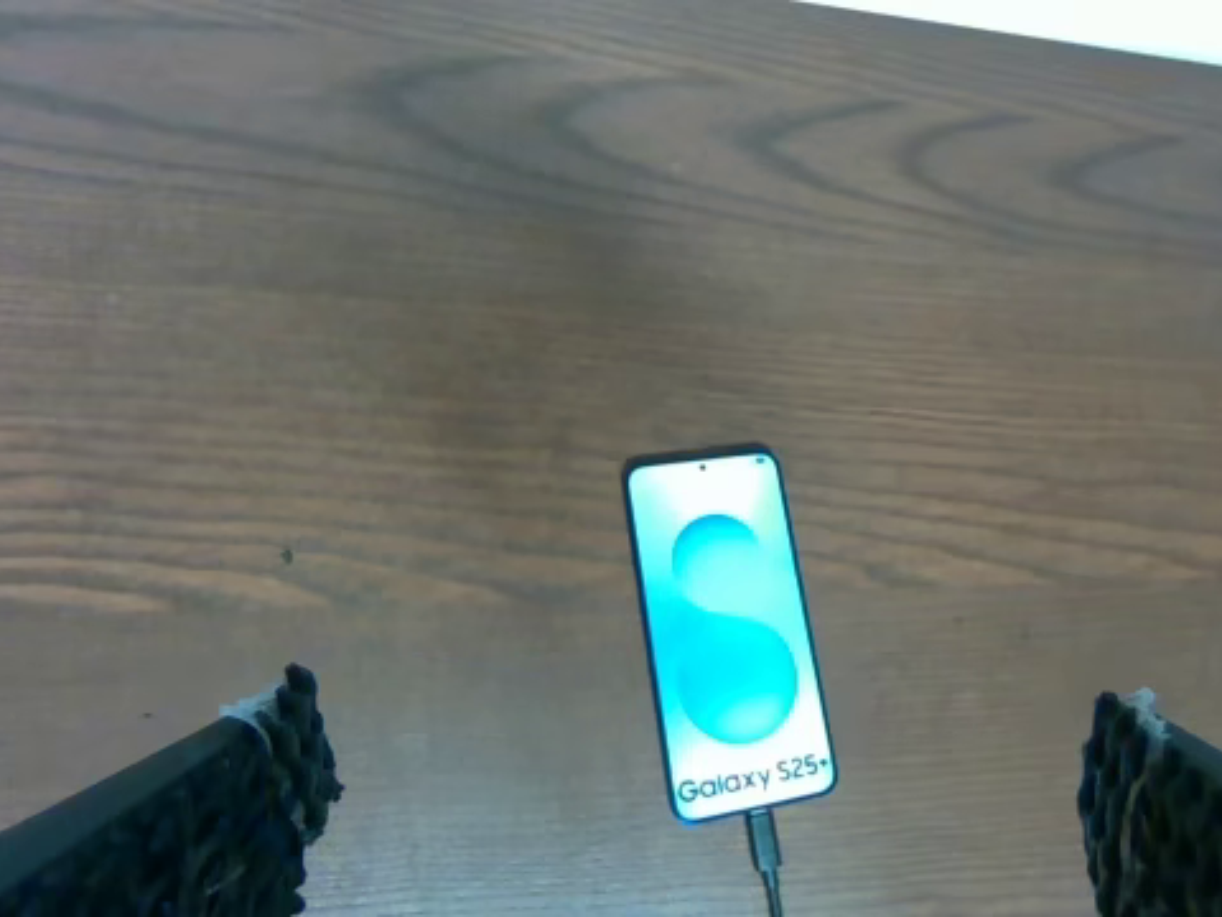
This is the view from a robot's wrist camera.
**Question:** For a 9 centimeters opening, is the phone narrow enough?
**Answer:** yes

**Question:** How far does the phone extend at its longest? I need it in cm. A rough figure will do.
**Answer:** 16

